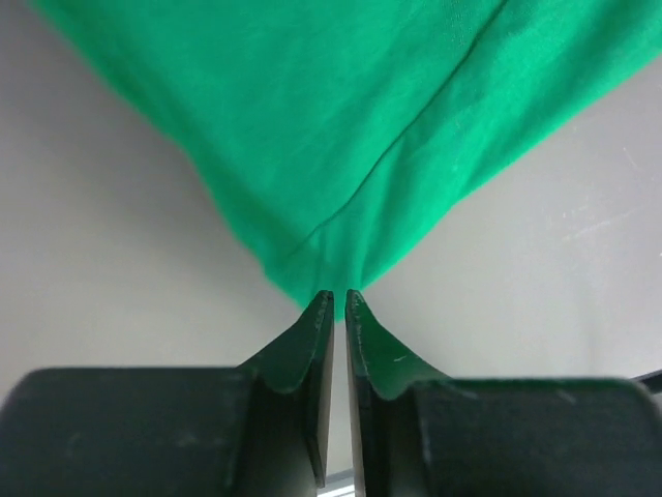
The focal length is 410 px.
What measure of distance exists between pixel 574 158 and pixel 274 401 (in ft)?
0.586

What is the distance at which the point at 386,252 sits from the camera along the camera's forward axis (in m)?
0.174

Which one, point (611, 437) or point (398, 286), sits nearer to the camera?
point (611, 437)

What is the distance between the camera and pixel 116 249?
0.179 m

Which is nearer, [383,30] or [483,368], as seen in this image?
[383,30]

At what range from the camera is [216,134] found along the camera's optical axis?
0.143 m

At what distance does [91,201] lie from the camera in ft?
0.534

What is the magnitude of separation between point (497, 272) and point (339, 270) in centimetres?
9.3

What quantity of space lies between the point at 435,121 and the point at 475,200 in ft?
0.174

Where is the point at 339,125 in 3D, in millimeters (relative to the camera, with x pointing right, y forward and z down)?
(1, 144, -44)

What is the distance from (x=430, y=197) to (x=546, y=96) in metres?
0.053

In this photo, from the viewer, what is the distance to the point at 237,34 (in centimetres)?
12.3

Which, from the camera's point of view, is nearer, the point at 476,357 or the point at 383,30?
the point at 383,30

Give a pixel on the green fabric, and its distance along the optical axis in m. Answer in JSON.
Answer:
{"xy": [341, 124], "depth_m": 0.143}

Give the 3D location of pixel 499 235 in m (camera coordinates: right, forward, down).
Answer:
(0.080, 0.198, -0.007)

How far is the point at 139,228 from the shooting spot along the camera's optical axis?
17.3cm

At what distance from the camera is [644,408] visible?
0.032 metres

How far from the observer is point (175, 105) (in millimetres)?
135
